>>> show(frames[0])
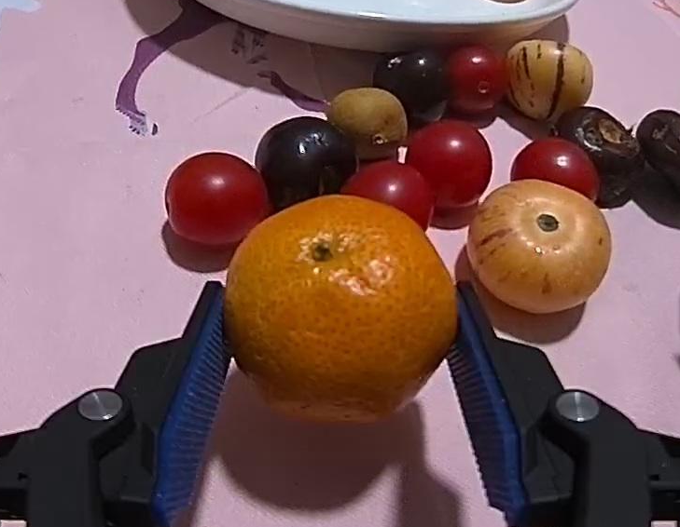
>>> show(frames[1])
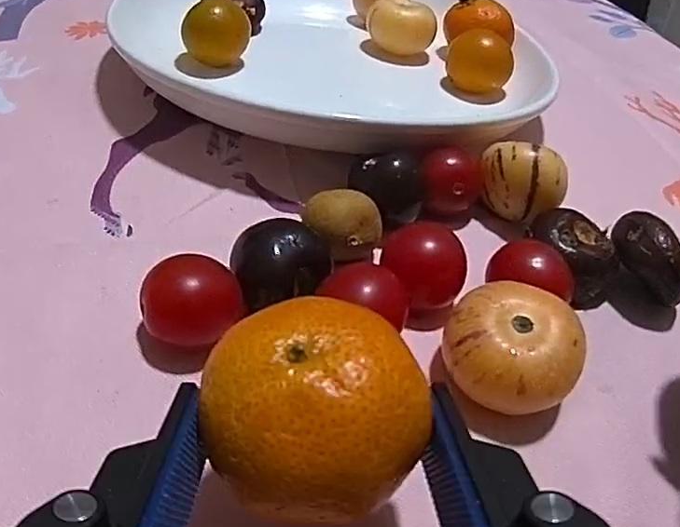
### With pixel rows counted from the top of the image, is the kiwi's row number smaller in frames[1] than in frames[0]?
no

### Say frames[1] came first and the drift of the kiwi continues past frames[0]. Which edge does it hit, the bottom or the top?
the top

